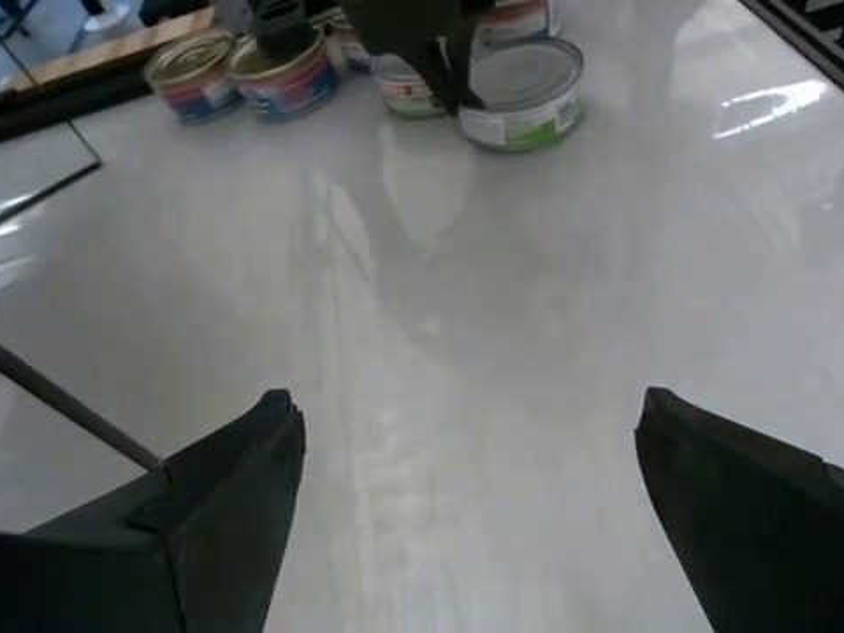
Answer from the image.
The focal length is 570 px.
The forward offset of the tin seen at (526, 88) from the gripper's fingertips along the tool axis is 29.2 centimeters.
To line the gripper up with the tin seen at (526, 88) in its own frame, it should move 5.8 centimeters right and 7.2 centimeters up.
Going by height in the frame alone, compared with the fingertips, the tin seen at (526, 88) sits higher.
